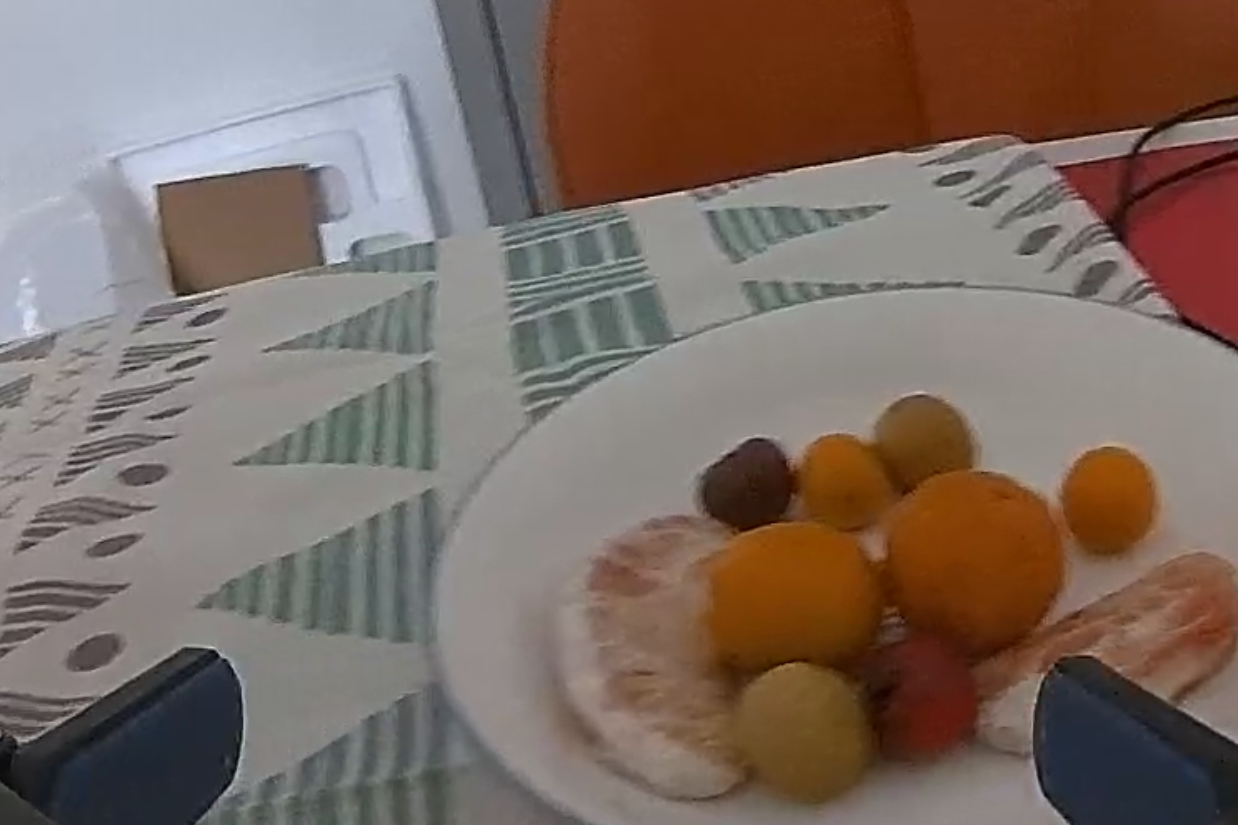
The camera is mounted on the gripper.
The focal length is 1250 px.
Suppose the image is a map with north at the top. Is the small orange at (978, 554) north of the red fruit at (913, 680)?
Options: no | yes
yes
Which side edge of the frame is the red fruit at (913, 680) closest to: right or left?
Options: left | right
right
If the left and right halves of the photo were swapped, would the part of the white plate at (1043, 372) end up in the right half?
Options: yes | no
no
